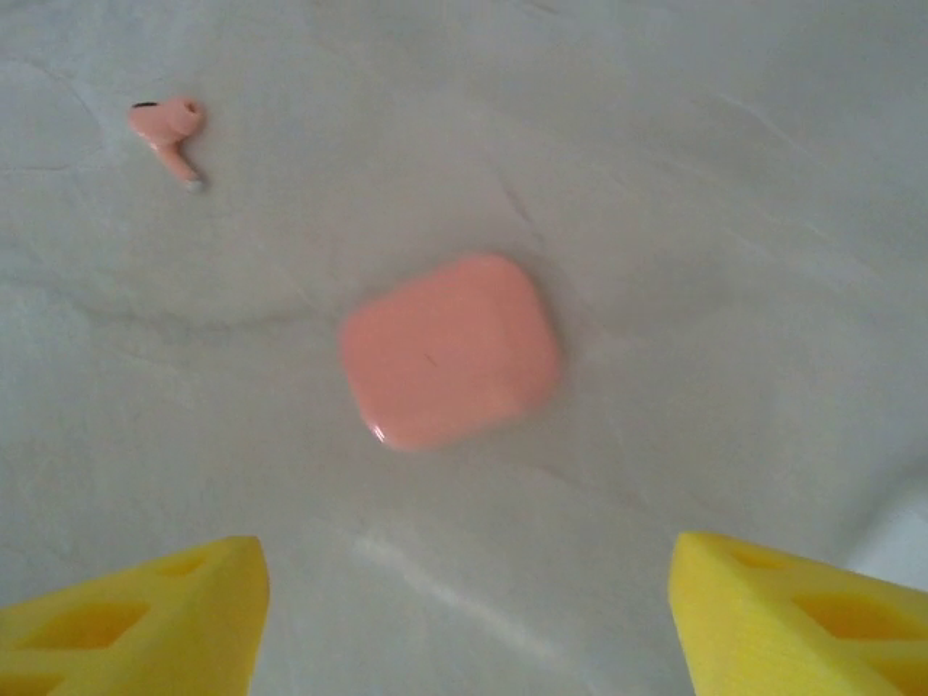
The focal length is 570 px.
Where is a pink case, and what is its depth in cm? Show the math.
Position in the image: (450, 355)
Opposite edges: (353, 392), (545, 315)
Apparent size = √((545 − 353)² + (392 − 315)²) = 207 px
Physical size ≈ 5.8 cm
Depth = focal length × physical size / apparent size = 570 × 5.8 / 207 = 16.0 cm
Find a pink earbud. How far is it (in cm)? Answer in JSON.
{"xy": [166, 123], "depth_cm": 18.7}
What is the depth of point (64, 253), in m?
0.218
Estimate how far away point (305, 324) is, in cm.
18.5
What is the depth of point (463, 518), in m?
0.174
